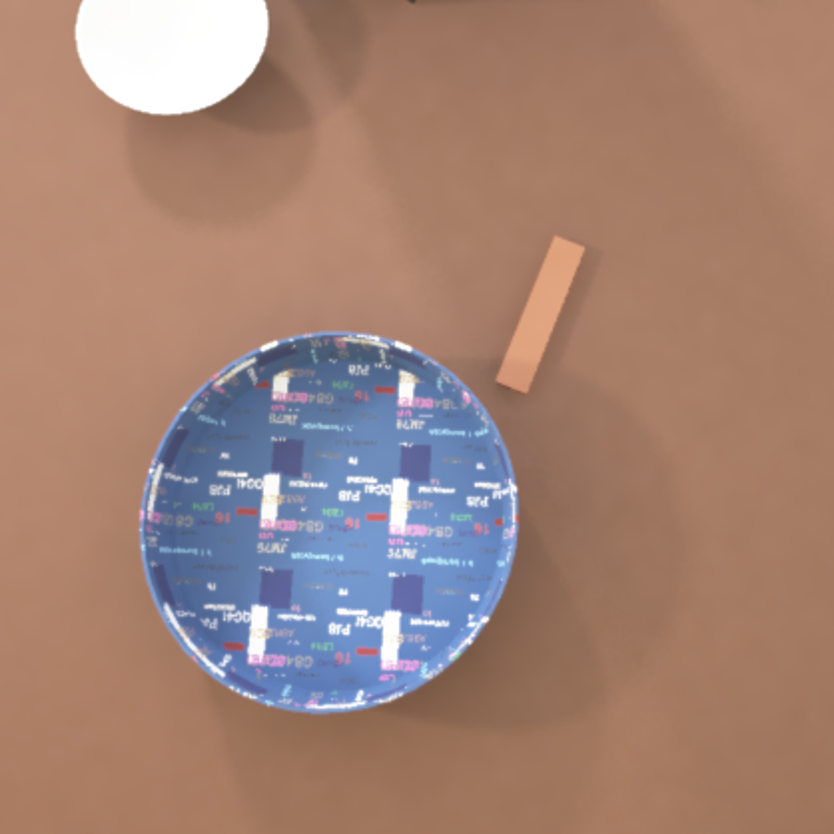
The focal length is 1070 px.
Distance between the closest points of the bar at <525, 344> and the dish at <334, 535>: 1.7 centimeters
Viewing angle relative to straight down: 9°
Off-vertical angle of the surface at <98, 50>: 41°
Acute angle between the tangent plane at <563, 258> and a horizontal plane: 0°
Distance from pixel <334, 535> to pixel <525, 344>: 11.1 centimeters
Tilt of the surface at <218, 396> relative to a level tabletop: 84°
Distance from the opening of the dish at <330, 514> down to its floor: 3.1 centimeters
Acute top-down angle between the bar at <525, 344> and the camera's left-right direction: 67°
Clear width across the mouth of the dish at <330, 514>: 13.8 centimeters
